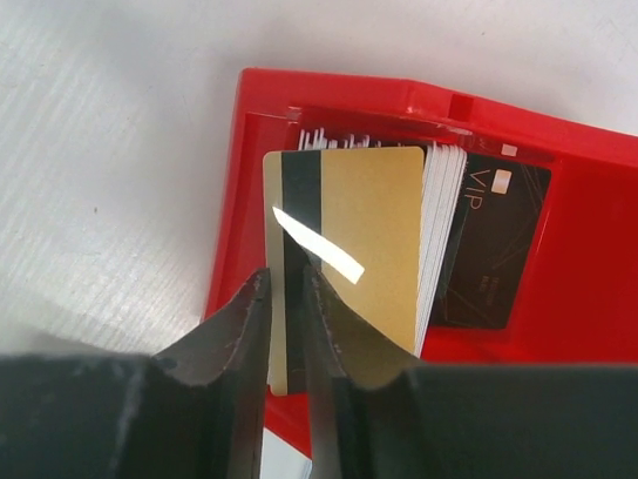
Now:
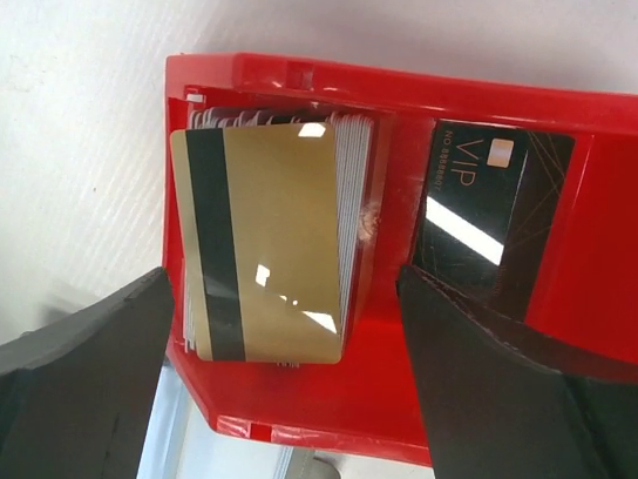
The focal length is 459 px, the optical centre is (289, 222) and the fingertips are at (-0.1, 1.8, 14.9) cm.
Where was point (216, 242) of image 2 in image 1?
[306, 265]
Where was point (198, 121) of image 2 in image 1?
[308, 142]
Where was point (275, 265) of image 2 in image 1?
[360, 286]
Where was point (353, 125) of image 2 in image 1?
[452, 154]
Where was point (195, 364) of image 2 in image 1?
[272, 399]
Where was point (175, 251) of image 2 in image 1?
[231, 277]
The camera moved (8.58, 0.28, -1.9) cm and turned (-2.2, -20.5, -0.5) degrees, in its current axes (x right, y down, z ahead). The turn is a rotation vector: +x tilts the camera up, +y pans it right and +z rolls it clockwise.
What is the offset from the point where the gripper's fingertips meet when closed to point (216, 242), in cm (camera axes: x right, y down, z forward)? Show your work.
In image 1: (306, 265)
Lens distortion: small
Without the rotation = (306, 265) rotated by (2.2, 20.5, 0.5) degrees = (480, 251)
Parallax in x = 480 - 216 = 264 px
Pixels from centre = 480 - 289 = 191 px
Depth = (focal length * move right - pixels from centre * move ahead) / parallax = (459 * 8.58 - 191 * (-1.9)) / 264 = (3938.22 - (-362.9)) / 264 = 4301.12 / 264 = 16.3 cm
Right of the camera = (x - centre x) * depth / focal length = (216 - 289) * 16.3 / 459 = -2.6 cm
Down from the camera = (y - centre y) * depth / focal length = (242 - 222) * 16.3 / 459 = 0.7 cm
From the fingertips = (right, down, depth) - fingertips = (-2.6, 0.7, 16.3) - (-0.1, 1.8, 14.9) = (-2.5, -1.1, 1.4) cm
Would the fingertips close on that exact spot? no
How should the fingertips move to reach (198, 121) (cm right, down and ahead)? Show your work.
In image 1: (308, 142)
Lens distortion: small
Without the rotation = (308, 142) rotated by (2.2, 20.5, 0.5) degrees = (484, 117)
Parallax in x = 484 - 198 = 286 px
Pixels from centre = 484 - 289 = 195 px
Depth = (focal length * move right - pixels from centre * move ahead) / parallax = (459 * 8.58 - 195 * (-1.9)) / 286 = (3938.22 - (-370.5)) / 286 = 4308.72 / 286 = 15.1 cm
Right of the camera = (x - centre x) * depth / focal length = (198 - 289) * 15.1 / 459 = -3.0 cm
Down from the camera = (y - centre y) * depth / focal length = (121 - 222) * 15.1 / 459 = -3.3 cm
From the fingertips = (right, down, depth) - fingertips = (-3.0, -3.3, 15.1) - (-0.1, 1.8, 14.9) = (-2.9, -5.1, 0.2) cm
Would the fingertips close on that exact spot? no
